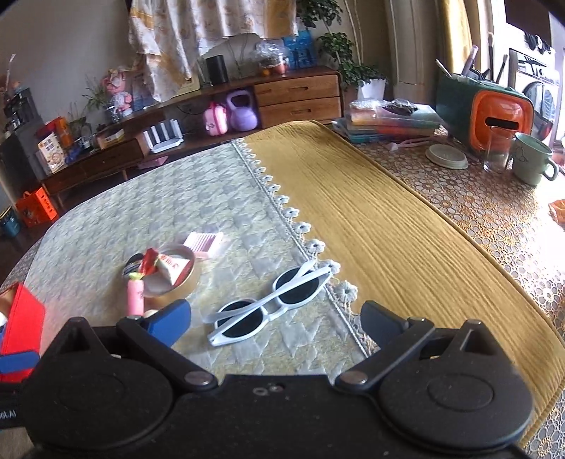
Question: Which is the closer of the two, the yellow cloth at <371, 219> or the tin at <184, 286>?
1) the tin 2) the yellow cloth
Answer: 1

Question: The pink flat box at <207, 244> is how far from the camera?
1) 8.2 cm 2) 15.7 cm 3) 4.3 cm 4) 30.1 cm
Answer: 4

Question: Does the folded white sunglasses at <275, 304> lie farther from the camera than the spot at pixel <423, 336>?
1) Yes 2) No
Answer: 1

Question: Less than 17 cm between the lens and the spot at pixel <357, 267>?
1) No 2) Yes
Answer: 1

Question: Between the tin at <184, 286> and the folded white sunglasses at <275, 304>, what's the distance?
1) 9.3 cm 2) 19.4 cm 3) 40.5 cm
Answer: 1

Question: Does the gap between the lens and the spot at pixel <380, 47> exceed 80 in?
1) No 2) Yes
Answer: 1

